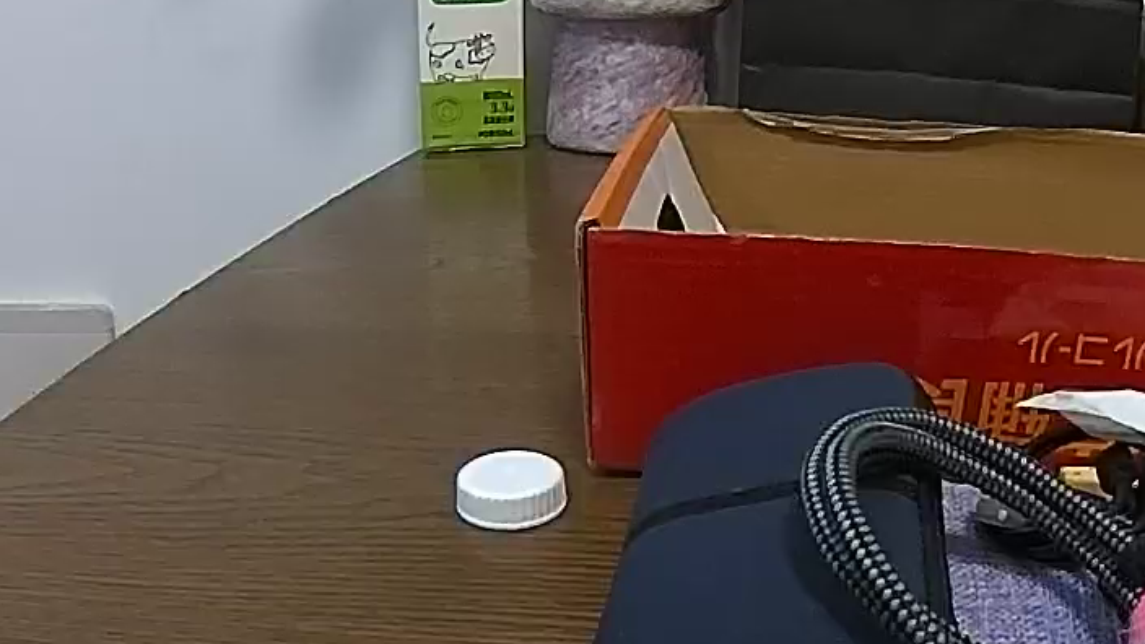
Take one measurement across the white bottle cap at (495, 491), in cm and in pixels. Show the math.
Real size ≈ 3.1 cm
Edges: (454, 491), (568, 491)
Apparent size = 568 − 454 = 114 px
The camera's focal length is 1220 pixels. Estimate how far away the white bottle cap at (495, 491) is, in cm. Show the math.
Depth = focal length × real size / apparent size = 1220 × 3.1 / 114 = 33.2 cm
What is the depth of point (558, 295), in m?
0.506
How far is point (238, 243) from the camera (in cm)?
96.7
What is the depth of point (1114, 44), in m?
0.709
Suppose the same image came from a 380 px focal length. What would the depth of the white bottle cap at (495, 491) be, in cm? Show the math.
Depth = focal length × real size / apparent size = 380 × 3.1 / 114 = 10.3 cm
